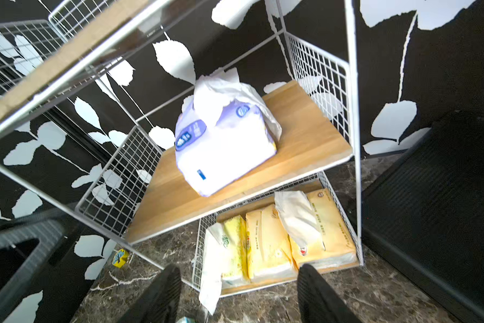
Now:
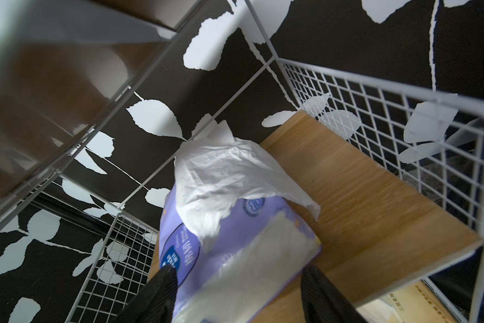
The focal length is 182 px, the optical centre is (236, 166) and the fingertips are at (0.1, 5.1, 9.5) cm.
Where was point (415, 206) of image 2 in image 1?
[331, 136]
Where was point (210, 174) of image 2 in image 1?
[220, 91]
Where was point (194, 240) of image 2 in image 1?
[202, 126]
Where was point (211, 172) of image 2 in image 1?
[221, 90]
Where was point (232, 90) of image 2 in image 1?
[246, 50]
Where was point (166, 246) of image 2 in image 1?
[181, 132]
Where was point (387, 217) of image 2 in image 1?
[315, 140]
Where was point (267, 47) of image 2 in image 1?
[280, 21]
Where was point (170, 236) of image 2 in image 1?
[185, 128]
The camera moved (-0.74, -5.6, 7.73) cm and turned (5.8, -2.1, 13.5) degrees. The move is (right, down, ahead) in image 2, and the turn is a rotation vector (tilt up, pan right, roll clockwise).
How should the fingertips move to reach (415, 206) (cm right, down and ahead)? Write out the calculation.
Match in image 1: (331, 136)
Lens distortion: small
Corrected for the turn = (331, 136) rotated by (-5.8, 2.1, -13.5) degrees = (330, 132)
Parallax in x = 330 - 415 = -85 px
Pixels from centre = 330 - 236 = 94 px
Depth = (focal length · move right - pixels from centre · move ahead) / parallax = (182 · (-0.74) - 94 · 7.73) / (-85) = (-134.68 - 726.62) / (-85) = -861.3 / (-85) = 10.1 cm
Right of the camera = (x - centre x) · depth / focal length = (415 - 236) · 10.1 / 182 = 9.9 cm
Down from the camera = (y - centre y) · depth / focal length = (206 - 166) · 10.1 / 182 = 2.2 cm
Offset = (right, down, depth) - fingertips = (9.9, 2.2, 10.1) - (0.1, 5.1, 9.5) = (9.8, -2.9, 0.6) cm
Would the fingertips close on that exact spot? no
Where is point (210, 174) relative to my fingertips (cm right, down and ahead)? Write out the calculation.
Match in image 1: (220, 91)
Lens distortion: small, but non-square pixels can throw off triangulation
Depth ≈ 13.1 cm
Right of the camera = (x - centre x) · depth / focal length = (210 - 236) · 13.1 / 182 = -1.9 cm
Down from the camera = (y - centre y) · depth / focal length = (174 - 166) · 13.1 / 182 = 0.6 cm
Offset = (right, down, depth) - fingertips = (-1.9, 0.6, 13.1) - (0.1, 5.1, 9.5) = (-2.0, -4.5, 3.6) cm
Would the fingertips close on that exact spot? no
